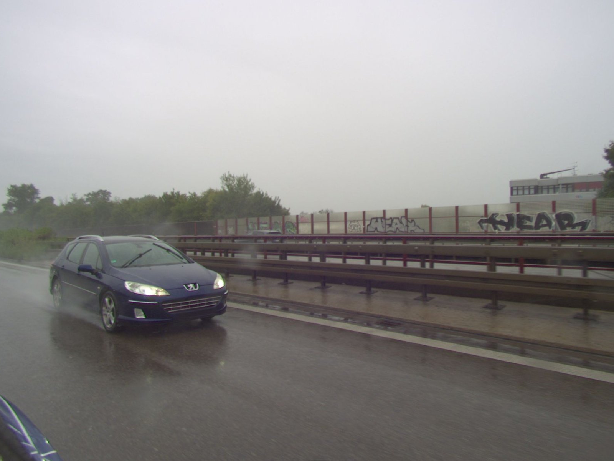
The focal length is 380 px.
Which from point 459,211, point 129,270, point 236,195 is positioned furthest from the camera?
point 236,195

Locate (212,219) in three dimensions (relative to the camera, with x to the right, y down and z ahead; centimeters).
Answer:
(-1307, -151, 5357)

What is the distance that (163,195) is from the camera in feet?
203

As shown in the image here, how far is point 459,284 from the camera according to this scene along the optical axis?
259 inches

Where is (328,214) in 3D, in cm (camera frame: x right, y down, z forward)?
(195, -140, 3496)

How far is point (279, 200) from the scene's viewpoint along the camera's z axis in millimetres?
51549

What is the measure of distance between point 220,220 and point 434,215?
28785mm

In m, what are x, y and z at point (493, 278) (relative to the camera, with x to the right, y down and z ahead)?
(3.09, 0.77, 6.24)

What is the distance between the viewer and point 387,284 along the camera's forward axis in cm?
863

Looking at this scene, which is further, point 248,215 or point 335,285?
point 248,215

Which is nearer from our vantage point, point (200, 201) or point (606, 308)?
point (606, 308)

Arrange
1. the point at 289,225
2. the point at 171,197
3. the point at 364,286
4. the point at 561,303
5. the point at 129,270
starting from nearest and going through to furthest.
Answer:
the point at 561,303, the point at 129,270, the point at 364,286, the point at 289,225, the point at 171,197

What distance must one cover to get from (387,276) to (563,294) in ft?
9.86

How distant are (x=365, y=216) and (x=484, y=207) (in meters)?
9.75

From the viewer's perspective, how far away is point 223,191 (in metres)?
52.0

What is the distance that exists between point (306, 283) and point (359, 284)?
4.82ft

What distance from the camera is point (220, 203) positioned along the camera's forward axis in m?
48.0

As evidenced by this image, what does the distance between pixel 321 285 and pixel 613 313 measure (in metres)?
5.67

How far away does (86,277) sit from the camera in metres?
7.28

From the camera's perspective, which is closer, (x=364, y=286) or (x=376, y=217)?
(x=364, y=286)

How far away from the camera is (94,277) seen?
287 inches

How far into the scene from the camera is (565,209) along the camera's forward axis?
22.3 metres

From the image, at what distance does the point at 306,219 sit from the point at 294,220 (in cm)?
181
